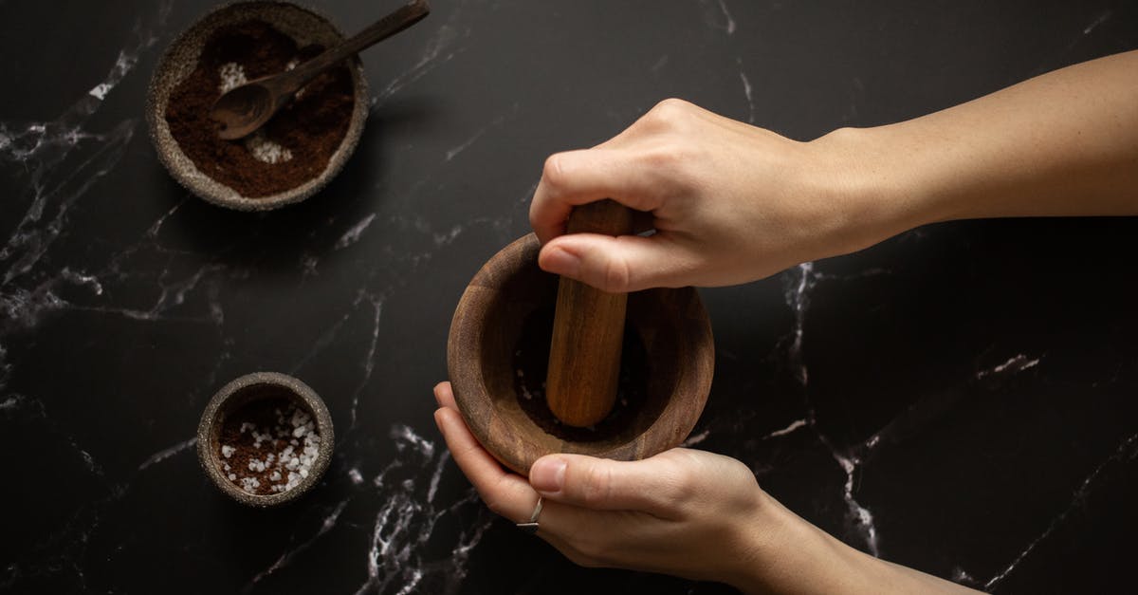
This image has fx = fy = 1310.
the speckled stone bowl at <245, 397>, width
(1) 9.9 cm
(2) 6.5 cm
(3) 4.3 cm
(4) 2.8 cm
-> (2) 6.5 cm
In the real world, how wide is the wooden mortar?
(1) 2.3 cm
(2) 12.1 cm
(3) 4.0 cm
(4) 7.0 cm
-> (2) 12.1 cm
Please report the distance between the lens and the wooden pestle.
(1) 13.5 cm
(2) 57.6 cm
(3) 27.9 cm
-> (2) 57.6 cm
